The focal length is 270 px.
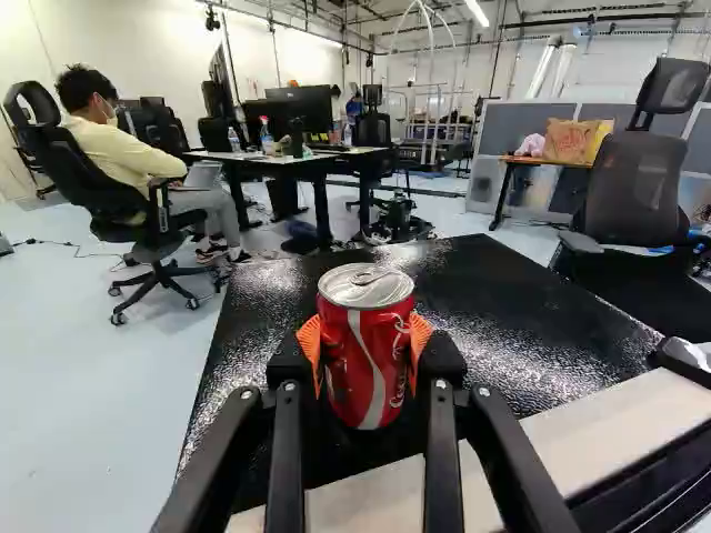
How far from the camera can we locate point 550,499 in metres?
0.081

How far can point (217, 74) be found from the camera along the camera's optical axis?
3330 millimetres

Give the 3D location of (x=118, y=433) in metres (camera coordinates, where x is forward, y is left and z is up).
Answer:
(0.958, 0.926, -0.583)

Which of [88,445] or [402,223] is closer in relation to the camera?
[88,445]

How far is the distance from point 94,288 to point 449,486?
2606 mm

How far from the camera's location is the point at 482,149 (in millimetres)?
3017

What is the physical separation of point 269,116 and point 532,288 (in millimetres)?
2130

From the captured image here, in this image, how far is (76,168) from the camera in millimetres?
1049

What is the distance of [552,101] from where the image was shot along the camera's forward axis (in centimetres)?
251.8

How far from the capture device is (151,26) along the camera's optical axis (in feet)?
13.113

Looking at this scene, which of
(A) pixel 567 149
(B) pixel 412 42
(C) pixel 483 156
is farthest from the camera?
(B) pixel 412 42

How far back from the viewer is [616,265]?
3.651ft

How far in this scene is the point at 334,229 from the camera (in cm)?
285.1

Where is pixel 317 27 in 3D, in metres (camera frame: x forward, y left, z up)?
(5.648, 1.058, 5.447)

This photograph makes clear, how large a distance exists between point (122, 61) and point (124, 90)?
15.81 inches

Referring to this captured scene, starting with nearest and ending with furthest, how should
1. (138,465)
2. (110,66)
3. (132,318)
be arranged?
(138,465) < (132,318) < (110,66)

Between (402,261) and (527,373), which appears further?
(402,261)

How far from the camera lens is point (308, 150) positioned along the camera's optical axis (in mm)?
1836

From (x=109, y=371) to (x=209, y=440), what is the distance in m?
1.625

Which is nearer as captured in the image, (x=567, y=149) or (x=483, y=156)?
(x=567, y=149)

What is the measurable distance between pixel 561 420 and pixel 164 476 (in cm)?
116.6

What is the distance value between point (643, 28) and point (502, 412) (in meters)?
8.952

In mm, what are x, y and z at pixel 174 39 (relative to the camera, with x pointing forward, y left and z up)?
(4292, 3210, 4012)
